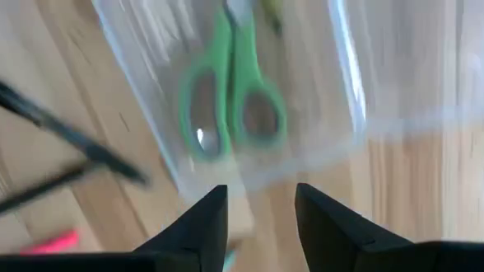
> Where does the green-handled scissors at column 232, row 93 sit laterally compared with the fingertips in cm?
Left: 1.3 centimetres.
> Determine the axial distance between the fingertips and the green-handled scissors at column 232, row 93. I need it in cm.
8.9 centimetres.
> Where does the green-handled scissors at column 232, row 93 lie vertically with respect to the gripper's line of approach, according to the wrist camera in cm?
Up: 2.7 centimetres.
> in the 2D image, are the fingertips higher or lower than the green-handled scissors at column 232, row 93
Lower.
